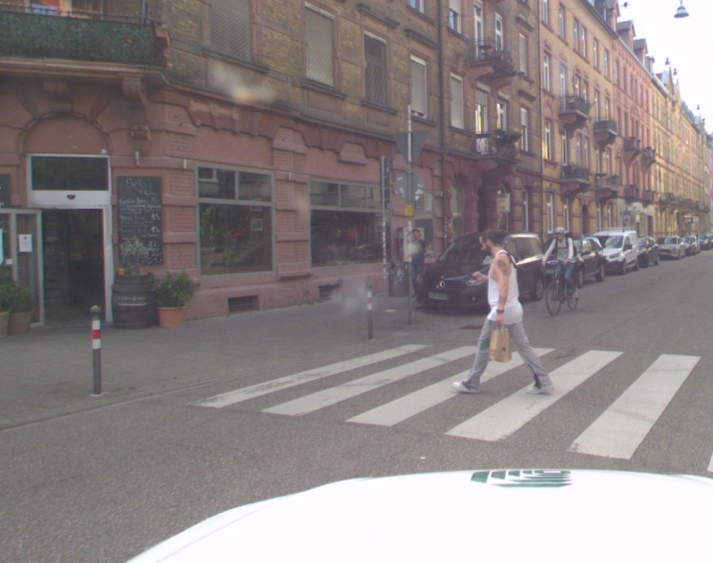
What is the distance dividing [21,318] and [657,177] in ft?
172

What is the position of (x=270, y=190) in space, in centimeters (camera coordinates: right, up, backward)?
(-177, 207, -1474)

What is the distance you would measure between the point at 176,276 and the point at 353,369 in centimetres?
559

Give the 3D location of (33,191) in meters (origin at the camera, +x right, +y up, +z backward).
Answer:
(-5.48, 1.65, -12.67)

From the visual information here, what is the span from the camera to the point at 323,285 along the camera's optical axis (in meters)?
16.2

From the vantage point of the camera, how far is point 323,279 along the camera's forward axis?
53.1 ft

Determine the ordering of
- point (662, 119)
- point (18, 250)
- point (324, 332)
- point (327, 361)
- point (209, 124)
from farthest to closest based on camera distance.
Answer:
point (662, 119) → point (209, 124) → point (18, 250) → point (324, 332) → point (327, 361)

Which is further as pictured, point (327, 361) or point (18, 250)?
point (18, 250)

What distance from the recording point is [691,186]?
69838 mm

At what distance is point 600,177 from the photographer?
36.6m

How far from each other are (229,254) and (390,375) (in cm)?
1044

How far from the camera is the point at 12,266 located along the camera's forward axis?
1219 centimetres

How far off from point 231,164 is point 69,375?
6333mm

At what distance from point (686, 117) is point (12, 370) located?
74.8 m

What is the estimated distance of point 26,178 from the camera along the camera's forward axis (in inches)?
499

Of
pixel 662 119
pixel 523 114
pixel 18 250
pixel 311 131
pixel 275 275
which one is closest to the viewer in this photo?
pixel 18 250

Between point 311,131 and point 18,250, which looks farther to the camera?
point 311,131

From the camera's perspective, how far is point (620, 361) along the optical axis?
7.06 meters

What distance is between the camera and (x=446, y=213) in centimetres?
2079

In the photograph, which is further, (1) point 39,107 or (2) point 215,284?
(2) point 215,284

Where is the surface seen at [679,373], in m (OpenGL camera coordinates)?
(3.53, -1.03, -6.15)

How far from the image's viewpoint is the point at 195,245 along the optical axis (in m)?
13.1

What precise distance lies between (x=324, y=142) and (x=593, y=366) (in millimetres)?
10873
